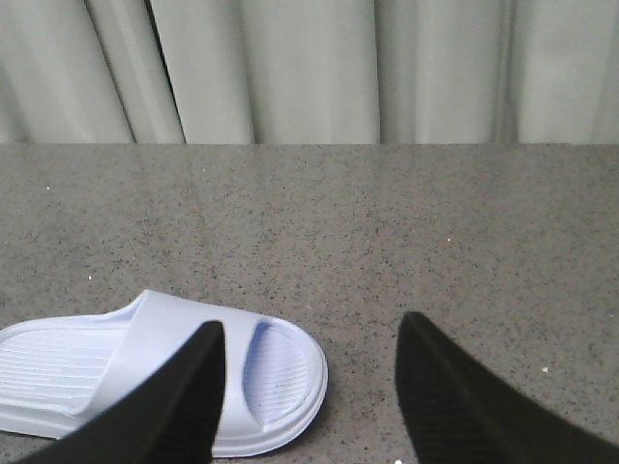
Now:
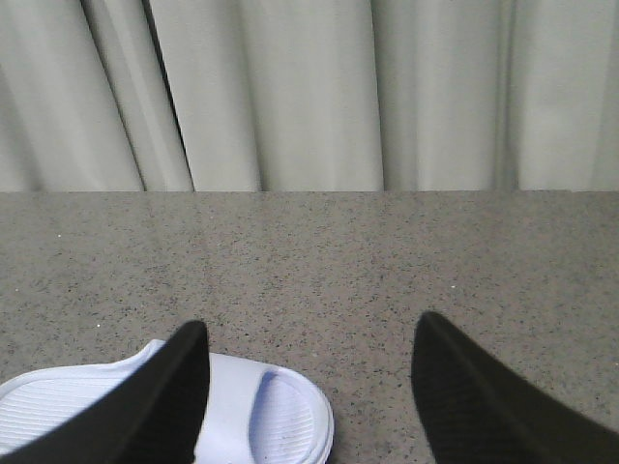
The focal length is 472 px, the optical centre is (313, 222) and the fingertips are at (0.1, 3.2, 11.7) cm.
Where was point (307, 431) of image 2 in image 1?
[300, 380]
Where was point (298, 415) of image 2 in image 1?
[292, 364]
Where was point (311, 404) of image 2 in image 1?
[305, 354]
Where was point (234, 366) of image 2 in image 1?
[228, 317]
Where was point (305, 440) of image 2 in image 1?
[298, 388]
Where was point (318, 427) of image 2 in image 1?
[311, 376]
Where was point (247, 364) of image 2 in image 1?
[241, 315]
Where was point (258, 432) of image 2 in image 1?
[252, 380]
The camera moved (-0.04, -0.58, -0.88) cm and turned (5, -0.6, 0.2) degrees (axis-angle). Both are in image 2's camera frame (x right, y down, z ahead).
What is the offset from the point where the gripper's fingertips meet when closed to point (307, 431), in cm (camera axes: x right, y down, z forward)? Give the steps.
Same point in image 1: (300, 380)
Lens distortion: small
Without the rotation = (300, 380) rotated by (-5, 0.6, -0.2) degrees = (305, 427)
Disparity in y = 427 - 431 = -4 px, too small to triangulate
Depth: about 29.1 cm
Right of the camera = (x - centre x) * depth / focal length = (307 - 313) * 29.1 / 472 = -0.4 cm
Down from the camera = (y - centre y) * depth / focal length = (431 - 222) * 29.1 / 472 = 12.9 cm
Offset = (right, down, depth) - fingertips = (-0.4, 12.9, 29.1) - (0.1, 3.2, 11.7) = (-0.5, 9.7, 17.4) cm
Between the fingers? no
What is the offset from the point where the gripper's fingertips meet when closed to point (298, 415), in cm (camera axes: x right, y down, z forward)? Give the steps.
Same point in image 1: (292, 364)
Lens distortion: small
Without the rotation = (292, 364) rotated by (-5, 0.6, -0.2) degrees = (297, 410)
Disparity in y = 410 - 415 = -5 px, too small to triangulate
Depth: about 30.5 cm
Right of the camera = (x - centre x) * depth / focal length = (298 - 313) * 30.5 / 472 = -1.0 cm
Down from the camera = (y - centre y) * depth / focal length = (415 - 222) * 30.5 / 472 = 12.5 cm
Offset = (right, down, depth) - fingertips = (-1.0, 12.5, 30.5) - (0.1, 3.2, 11.7) = (-1.1, 9.3, 18.8) cm
Between the fingers? no
